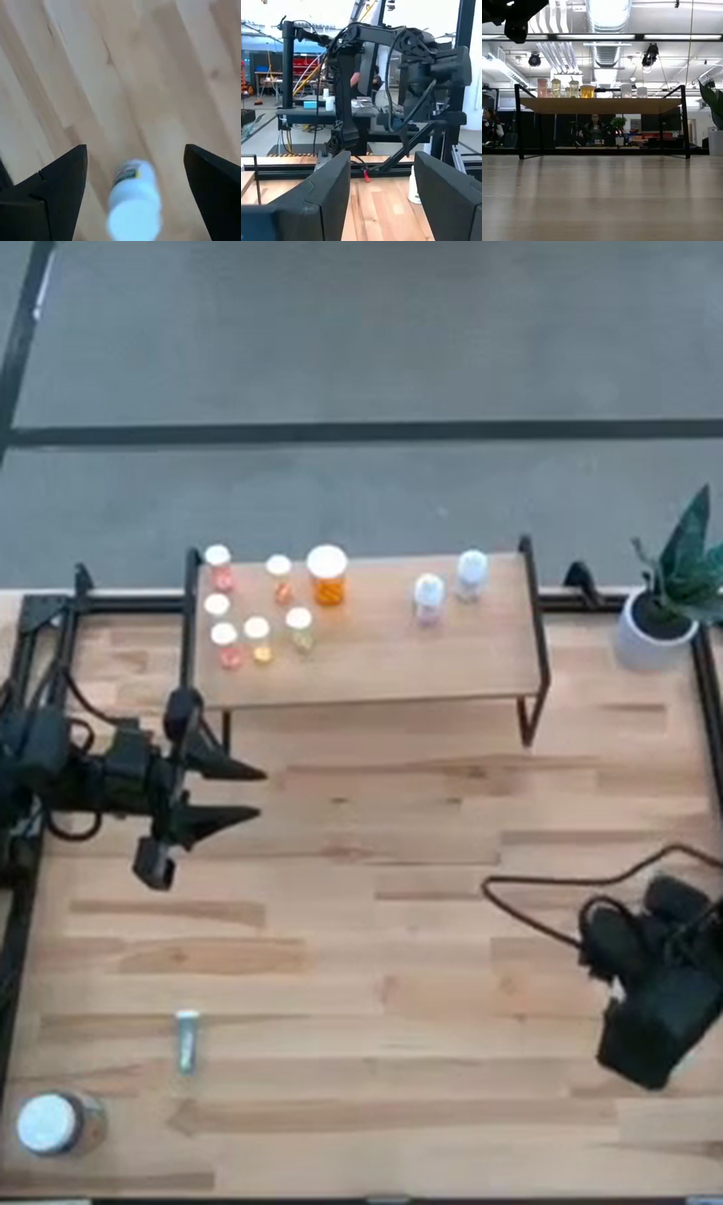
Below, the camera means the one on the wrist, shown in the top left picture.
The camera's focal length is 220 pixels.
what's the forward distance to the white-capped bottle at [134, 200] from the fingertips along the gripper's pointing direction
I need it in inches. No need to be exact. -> 2 inches.
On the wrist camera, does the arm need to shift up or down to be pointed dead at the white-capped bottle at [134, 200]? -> Down.
